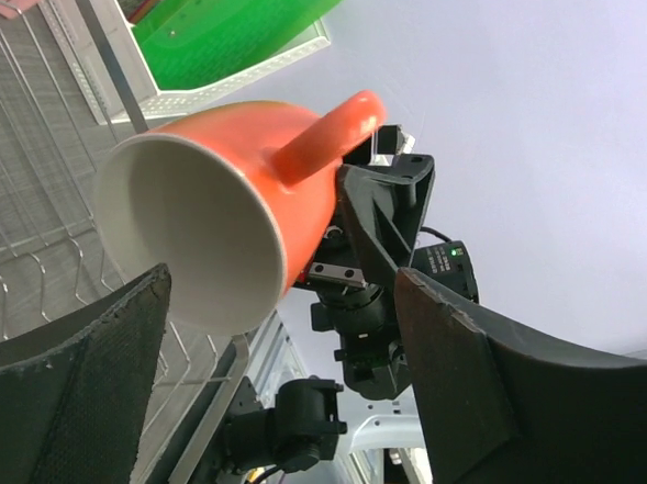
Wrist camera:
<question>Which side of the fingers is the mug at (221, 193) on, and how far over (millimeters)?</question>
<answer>24 mm left, approximately.</answer>
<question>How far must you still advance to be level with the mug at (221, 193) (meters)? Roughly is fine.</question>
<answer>0.03 m or so.</answer>
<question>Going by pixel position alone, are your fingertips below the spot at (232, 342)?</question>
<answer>No.</answer>
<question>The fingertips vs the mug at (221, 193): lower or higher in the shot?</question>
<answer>In the shot, the fingertips appear lower than the mug at (221, 193).</answer>
